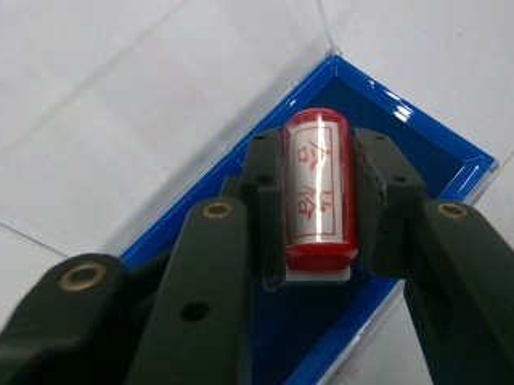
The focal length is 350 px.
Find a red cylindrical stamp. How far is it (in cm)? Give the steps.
Pixel: (317, 138)
Opposite edges: (314, 109), (322, 271)
Size in pixels = sqrt((322 - 314)^2 + (271 - 109)^2) = 162 px
True size: about 4.9 cm
Depth = focal length * true size / size in pixels = 350 * 4.9 / 162 = 10.6 cm
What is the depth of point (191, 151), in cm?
16.5
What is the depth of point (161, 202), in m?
0.157
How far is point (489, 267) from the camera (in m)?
0.063
